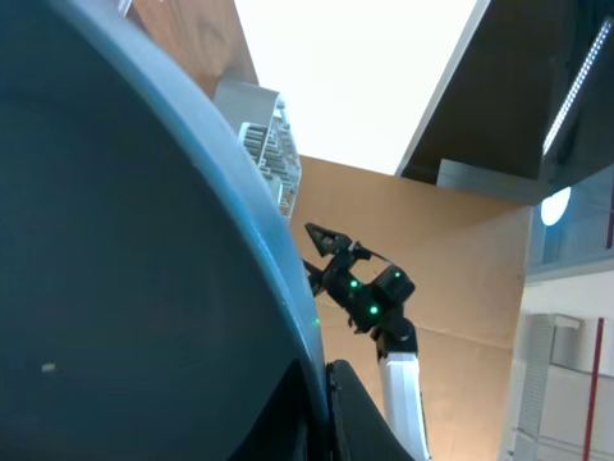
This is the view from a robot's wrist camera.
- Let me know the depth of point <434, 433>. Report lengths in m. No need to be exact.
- The camera is 1.1 m from point <434, 433>.
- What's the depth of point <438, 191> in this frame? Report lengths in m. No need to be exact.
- 1.2 m.
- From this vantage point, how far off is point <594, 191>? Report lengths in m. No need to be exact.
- Close to 2.4 m.
